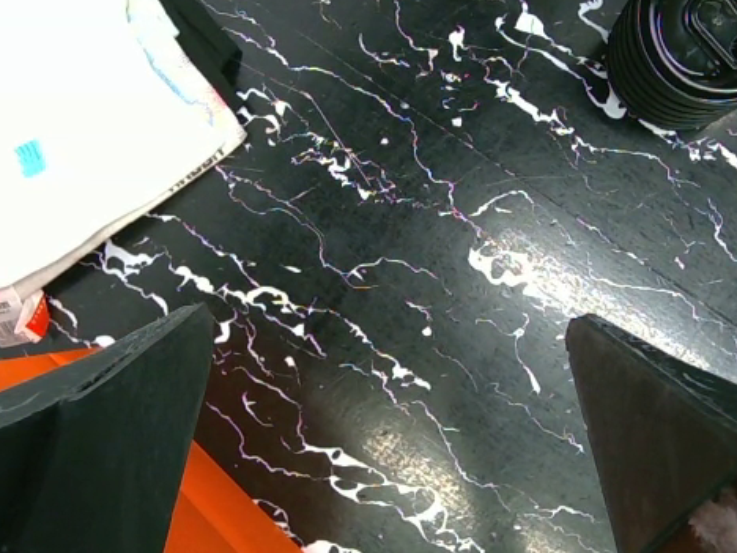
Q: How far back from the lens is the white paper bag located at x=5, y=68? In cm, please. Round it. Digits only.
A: 38
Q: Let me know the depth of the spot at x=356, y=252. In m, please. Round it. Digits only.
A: 0.40
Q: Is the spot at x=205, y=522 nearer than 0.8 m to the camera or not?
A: Yes.
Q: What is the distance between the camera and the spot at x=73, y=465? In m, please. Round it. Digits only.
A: 0.09
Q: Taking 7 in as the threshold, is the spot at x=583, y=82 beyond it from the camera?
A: Yes.
